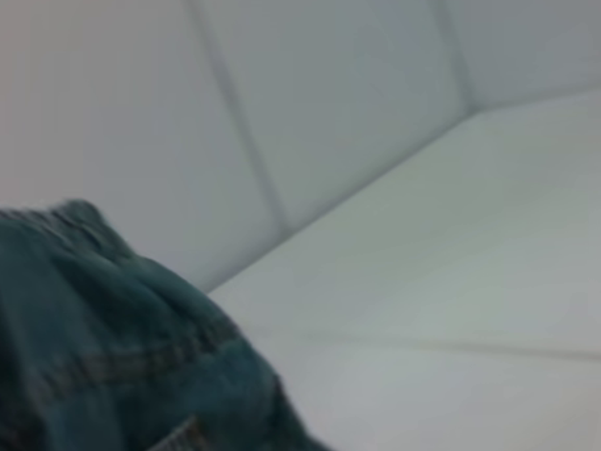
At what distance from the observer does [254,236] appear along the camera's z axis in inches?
38.56

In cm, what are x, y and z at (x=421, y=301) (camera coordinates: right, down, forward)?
(10.2, 6.4, 66.9)

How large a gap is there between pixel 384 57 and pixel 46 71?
1.539 ft

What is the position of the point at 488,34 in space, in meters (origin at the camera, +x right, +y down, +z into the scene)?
(0.262, -0.266, 1.092)

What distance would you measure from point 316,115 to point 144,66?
24.5 centimetres

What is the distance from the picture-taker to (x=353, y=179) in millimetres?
1072

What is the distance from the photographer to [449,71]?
1.157 m

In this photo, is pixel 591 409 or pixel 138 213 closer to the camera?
pixel 591 409

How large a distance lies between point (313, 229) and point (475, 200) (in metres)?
0.239

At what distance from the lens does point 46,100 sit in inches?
32.48

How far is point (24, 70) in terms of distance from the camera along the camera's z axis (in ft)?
2.660

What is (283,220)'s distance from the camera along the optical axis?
39.55 inches

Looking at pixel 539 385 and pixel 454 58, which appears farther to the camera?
pixel 454 58

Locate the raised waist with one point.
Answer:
[33, 224]

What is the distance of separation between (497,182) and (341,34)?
1.025 feet

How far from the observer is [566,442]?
417 millimetres

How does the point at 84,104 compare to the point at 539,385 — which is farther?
the point at 84,104

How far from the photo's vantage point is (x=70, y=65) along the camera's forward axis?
838mm
